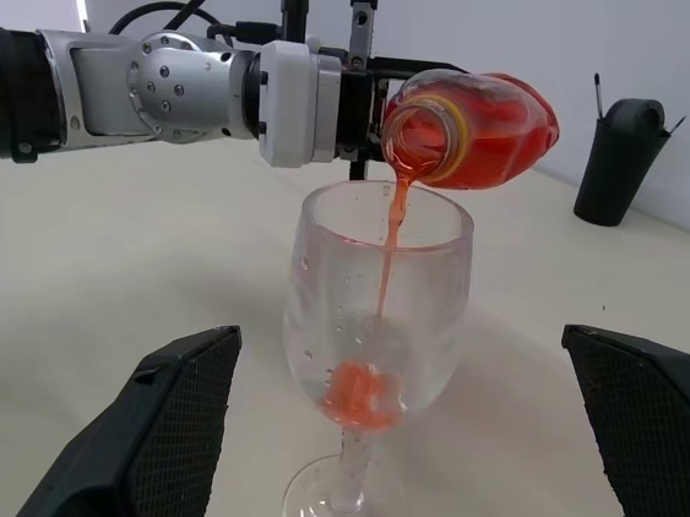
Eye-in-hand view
camera depth of the bottle at (463, 131): 185 mm.
the bottle at (463, 131) grasp width: 46 mm.
